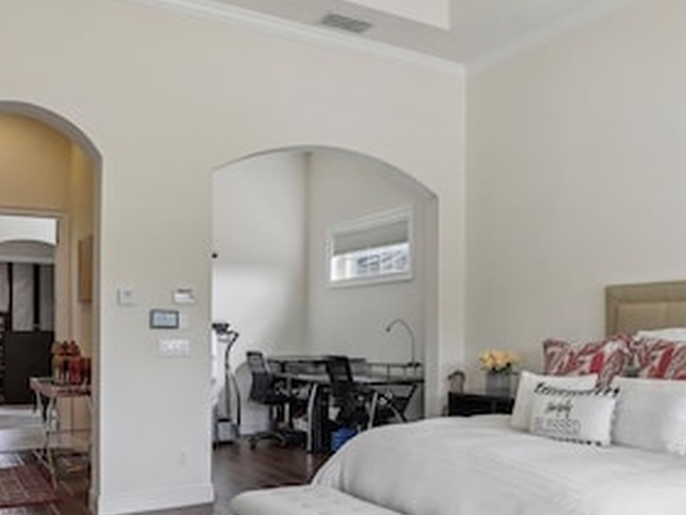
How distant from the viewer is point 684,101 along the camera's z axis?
15.3 ft

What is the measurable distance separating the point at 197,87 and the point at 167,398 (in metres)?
2.15

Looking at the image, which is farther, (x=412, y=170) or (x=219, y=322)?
(x=219, y=322)

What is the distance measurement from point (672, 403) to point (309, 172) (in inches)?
289

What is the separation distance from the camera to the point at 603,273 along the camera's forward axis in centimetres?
516

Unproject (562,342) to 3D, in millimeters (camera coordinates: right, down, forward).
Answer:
(1545, 591, 5208)

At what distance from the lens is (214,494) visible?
223 inches

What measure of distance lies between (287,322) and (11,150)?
3413 mm

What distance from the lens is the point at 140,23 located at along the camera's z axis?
5582mm

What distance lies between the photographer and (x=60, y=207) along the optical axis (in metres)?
8.65

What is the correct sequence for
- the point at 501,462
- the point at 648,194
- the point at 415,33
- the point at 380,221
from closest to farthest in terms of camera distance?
the point at 501,462
the point at 648,194
the point at 415,33
the point at 380,221

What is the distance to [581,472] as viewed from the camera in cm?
264

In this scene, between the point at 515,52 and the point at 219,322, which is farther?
the point at 219,322

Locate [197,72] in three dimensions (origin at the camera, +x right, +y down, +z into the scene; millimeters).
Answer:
(-948, -1235, 5716)

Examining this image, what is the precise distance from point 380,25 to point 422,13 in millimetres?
321

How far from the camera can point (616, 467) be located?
2.70 meters

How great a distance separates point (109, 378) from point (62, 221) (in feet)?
13.1

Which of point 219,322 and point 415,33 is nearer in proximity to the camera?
point 415,33

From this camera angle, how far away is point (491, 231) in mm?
6336

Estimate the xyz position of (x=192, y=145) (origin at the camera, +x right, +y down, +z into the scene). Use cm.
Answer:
(-99, -73, 566)

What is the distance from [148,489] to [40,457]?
110 inches

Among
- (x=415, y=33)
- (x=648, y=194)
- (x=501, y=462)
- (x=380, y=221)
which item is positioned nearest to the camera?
(x=501, y=462)

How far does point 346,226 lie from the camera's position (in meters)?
9.19
